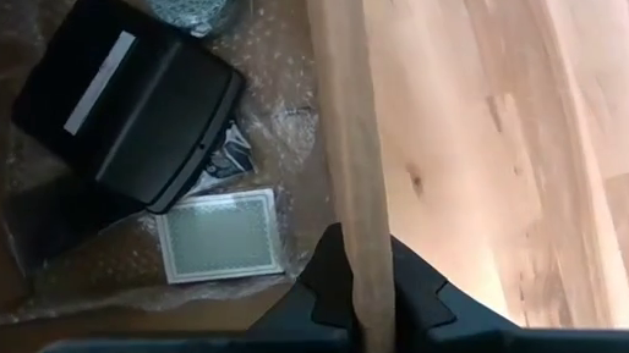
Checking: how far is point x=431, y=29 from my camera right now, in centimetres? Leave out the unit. 28.9
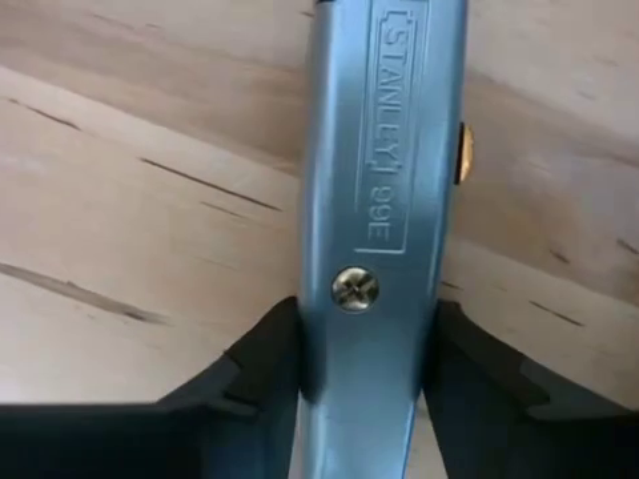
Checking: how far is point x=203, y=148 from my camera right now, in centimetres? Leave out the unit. 8.9
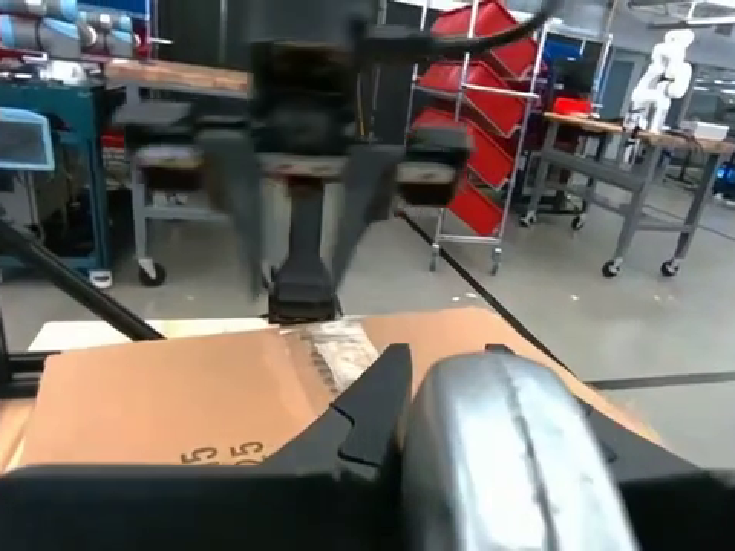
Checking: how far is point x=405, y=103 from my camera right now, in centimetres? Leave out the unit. 401.9
